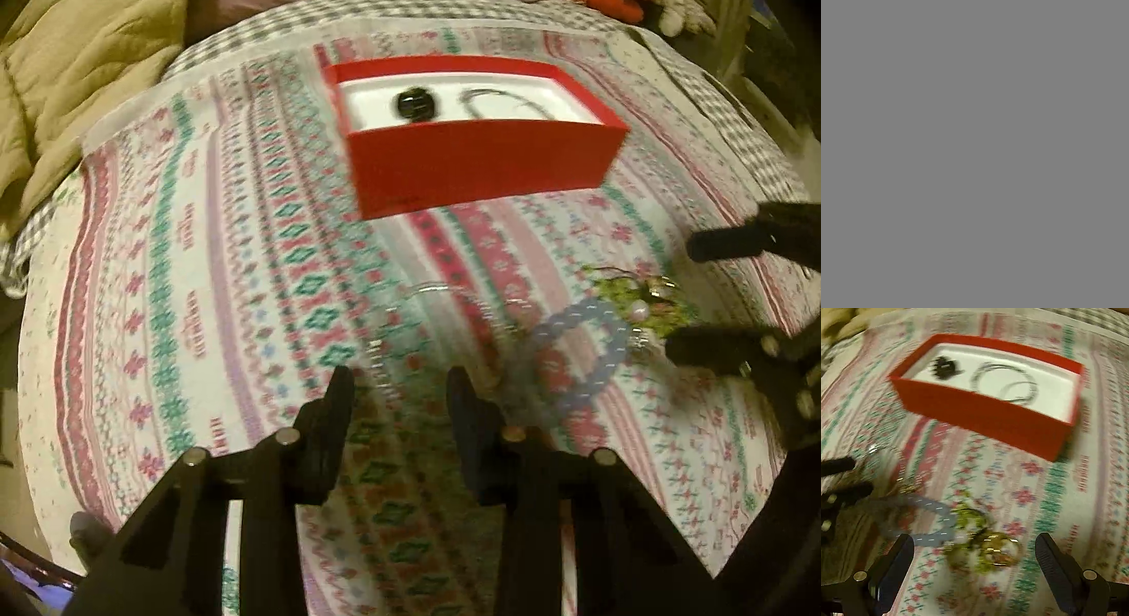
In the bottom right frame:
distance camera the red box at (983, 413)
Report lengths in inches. About 6.5 in.
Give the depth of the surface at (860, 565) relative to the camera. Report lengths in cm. About 14.5 cm.
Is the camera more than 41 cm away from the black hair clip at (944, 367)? No.
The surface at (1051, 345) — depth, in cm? About 26.8 cm.
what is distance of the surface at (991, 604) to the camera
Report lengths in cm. About 12.4 cm.
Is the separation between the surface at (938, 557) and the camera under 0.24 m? Yes.
